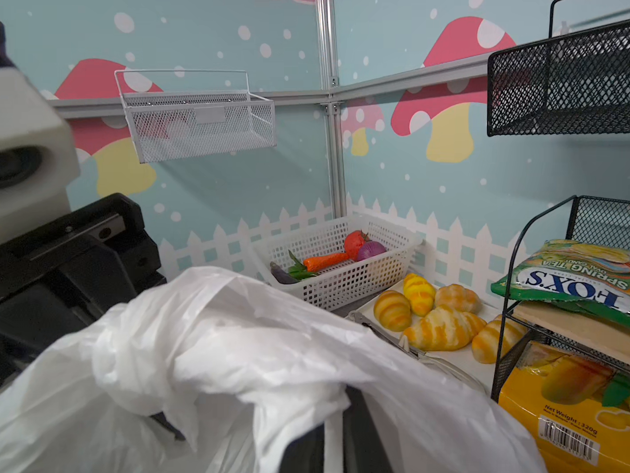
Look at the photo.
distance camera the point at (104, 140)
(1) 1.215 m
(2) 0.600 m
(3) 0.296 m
(2)
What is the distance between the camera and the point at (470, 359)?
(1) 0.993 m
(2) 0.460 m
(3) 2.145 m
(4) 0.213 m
(2)
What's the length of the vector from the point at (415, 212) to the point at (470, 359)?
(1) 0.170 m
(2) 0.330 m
(2)
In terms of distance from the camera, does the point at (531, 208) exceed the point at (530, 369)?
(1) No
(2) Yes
(2)
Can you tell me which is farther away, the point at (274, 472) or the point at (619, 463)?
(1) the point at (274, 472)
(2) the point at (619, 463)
(2)
